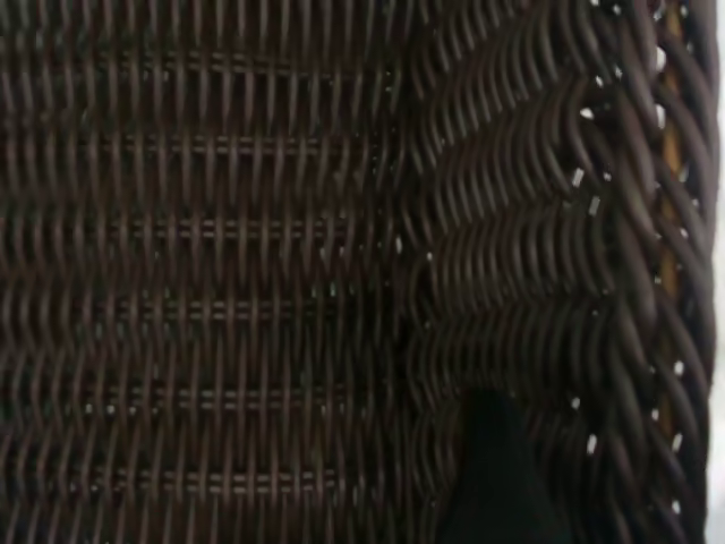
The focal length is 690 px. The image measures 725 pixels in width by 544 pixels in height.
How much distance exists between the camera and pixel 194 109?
215 mm

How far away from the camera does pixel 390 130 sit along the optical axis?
0.701ft

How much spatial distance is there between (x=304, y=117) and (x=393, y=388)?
3.47 inches

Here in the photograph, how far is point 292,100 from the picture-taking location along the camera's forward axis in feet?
0.71

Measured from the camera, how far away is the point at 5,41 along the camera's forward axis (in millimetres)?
212

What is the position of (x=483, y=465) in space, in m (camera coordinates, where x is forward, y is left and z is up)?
(0.097, -0.016, -0.026)

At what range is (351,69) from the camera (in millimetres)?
217

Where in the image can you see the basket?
[228, 285]

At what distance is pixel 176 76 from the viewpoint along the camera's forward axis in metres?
0.21

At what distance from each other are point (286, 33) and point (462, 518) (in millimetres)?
175

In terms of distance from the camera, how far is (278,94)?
0.22 meters

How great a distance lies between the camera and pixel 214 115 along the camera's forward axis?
216 mm

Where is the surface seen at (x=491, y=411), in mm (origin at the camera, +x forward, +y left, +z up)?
(116, -20, -22)
